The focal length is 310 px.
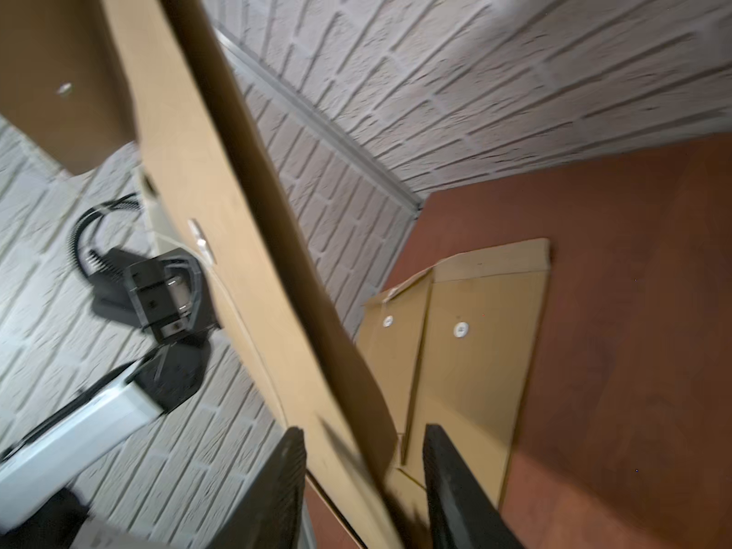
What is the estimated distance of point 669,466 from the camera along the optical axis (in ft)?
0.782

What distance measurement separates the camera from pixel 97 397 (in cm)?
32.3

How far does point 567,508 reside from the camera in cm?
27.7

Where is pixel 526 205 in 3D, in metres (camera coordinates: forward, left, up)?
(0.490, -0.256, 0.103)

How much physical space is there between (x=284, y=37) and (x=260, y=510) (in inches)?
27.50

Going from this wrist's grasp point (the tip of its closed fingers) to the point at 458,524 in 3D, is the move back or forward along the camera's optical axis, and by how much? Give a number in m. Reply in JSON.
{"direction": "back", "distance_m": 0.031}

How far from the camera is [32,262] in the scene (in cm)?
57.9

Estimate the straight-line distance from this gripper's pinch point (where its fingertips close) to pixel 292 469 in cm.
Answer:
2.5

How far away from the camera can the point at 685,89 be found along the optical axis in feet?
0.999

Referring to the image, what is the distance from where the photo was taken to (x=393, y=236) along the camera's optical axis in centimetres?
85.6

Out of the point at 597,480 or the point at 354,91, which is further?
the point at 354,91

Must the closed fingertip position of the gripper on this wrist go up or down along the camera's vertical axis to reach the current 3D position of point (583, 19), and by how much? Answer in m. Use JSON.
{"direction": "up", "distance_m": 0.280}

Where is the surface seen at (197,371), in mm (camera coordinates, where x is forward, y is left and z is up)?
(318, 173, -93)

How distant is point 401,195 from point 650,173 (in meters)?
0.549

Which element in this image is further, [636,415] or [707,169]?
[707,169]

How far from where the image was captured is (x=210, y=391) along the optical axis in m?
0.710

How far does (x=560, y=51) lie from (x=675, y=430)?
0.356m

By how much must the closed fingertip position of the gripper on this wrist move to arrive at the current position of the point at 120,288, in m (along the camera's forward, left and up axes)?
(0.180, 0.221, 0.038)

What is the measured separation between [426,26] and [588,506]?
0.520 meters

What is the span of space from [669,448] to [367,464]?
0.291 meters

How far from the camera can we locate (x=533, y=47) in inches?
13.55

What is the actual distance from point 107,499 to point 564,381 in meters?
0.890

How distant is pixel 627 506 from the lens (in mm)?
248

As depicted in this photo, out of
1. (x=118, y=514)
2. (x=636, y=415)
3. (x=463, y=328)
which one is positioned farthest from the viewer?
(x=118, y=514)

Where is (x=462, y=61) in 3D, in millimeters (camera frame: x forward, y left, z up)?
(413, -131, 270)

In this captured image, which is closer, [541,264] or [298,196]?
[541,264]

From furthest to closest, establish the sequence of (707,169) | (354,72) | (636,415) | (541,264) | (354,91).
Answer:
(354,91)
(354,72)
(541,264)
(707,169)
(636,415)
